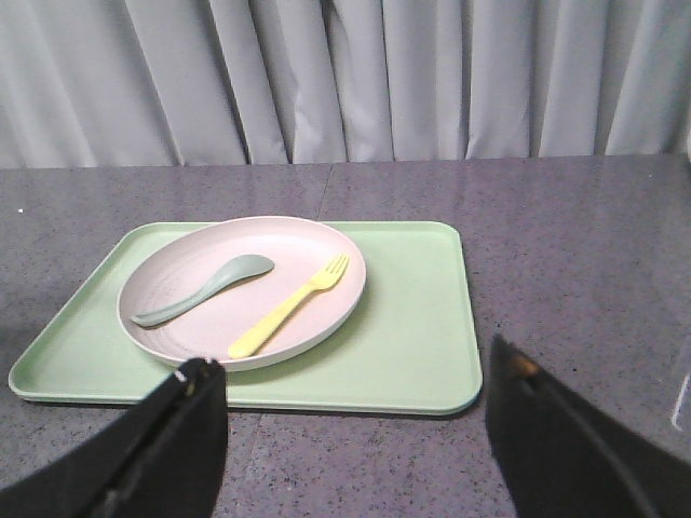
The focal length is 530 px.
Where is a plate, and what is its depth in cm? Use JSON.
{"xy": [300, 245], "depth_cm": 56.5}
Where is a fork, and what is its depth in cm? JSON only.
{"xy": [325, 280], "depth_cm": 51.7}
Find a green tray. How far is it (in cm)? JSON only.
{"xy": [404, 356], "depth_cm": 43.3}
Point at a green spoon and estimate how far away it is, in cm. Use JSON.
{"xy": [243, 267], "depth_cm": 52.9}
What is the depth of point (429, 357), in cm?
43.0
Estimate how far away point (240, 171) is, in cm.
79.0
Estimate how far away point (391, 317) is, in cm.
47.5
